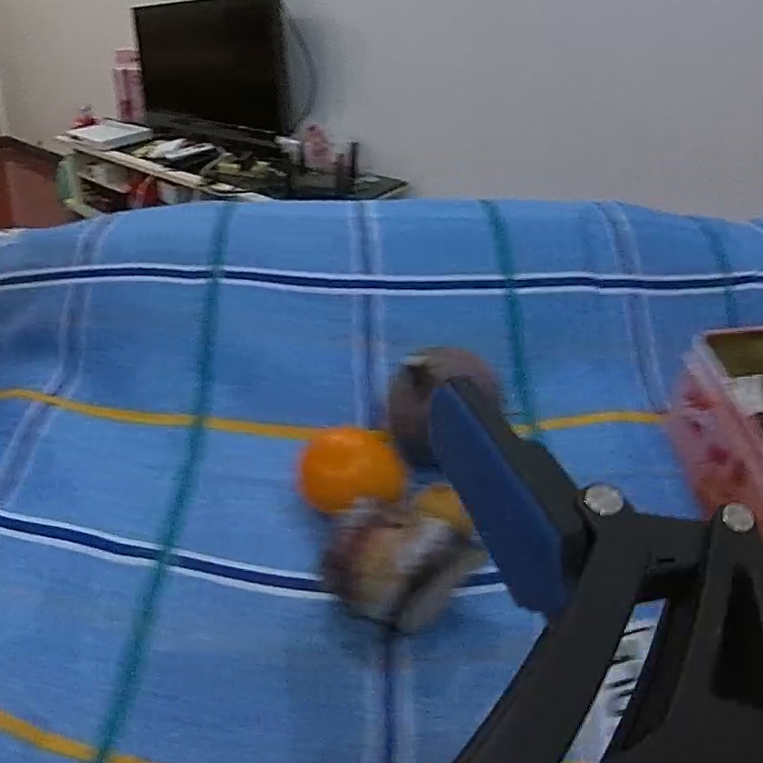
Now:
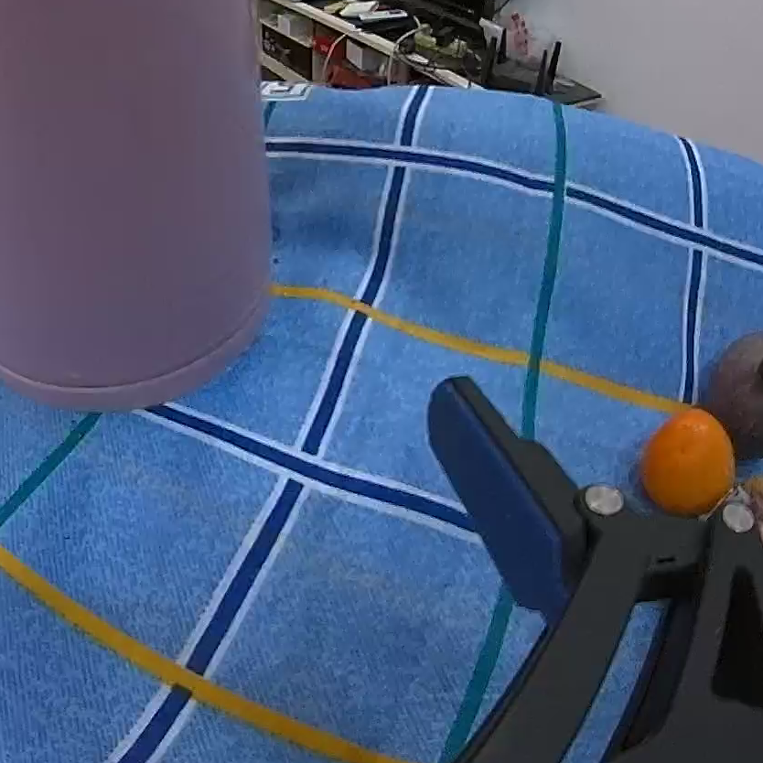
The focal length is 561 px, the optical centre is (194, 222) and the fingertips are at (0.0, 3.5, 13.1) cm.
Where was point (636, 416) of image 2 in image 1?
[299, 448]
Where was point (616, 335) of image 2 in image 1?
[280, 384]
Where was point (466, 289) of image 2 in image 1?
[136, 370]
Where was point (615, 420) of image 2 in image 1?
[276, 455]
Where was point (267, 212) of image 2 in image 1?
out of view
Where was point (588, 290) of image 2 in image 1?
[250, 352]
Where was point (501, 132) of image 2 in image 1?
[170, 238]
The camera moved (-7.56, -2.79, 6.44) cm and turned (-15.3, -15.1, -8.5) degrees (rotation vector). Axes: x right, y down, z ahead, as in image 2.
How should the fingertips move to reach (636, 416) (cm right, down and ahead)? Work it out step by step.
Match in image 1: (299, 448)
Lens distortion: too large to triangulate
Depth by eye ≈ 15.8 cm
Right of the camera ≈ 17.2 cm
Down from the camera ≈ 7.5 cm
Offset = (right, down, depth) - fingertips = (17.2, 7.5, 15.8) - (0.0, 3.5, 13.1) = (17.2, 4.0, 2.7) cm
If I closed now, would that point be between the fingertips? no
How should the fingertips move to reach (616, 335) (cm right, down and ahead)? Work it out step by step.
Match in image 1: (280, 384)
Lens distortion: too large to triangulate
Depth by eye ≈ 18.0 cm
Right of the camera ≈ 17.4 cm
Down from the camera ≈ 4.6 cm
Offset = (right, down, depth) - fingertips = (17.4, 4.6, 18.0) - (0.0, 3.5, 13.1) = (17.4, 1.1, 4.9) cm
If I closed now, would that point be between the fingertips? no
